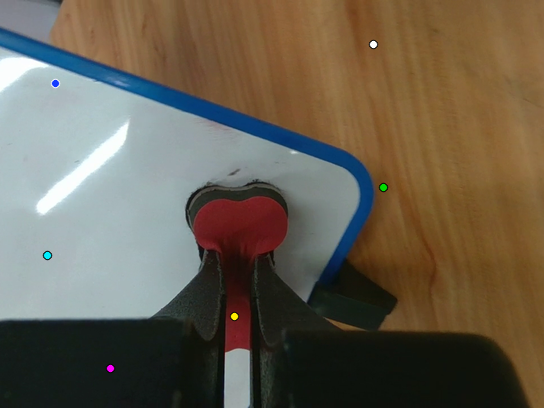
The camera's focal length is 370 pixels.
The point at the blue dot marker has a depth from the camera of 121 millimetres.
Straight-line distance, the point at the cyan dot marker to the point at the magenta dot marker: 134 millimetres.
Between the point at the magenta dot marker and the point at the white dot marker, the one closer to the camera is the point at the magenta dot marker.
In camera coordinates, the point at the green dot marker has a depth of 165 millimetres.
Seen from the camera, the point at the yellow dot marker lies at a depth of 126 millimetres.
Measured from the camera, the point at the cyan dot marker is 143 millimetres away.
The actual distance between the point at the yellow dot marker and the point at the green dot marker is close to 86 millimetres.
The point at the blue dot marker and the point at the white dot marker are 127 millimetres apart.
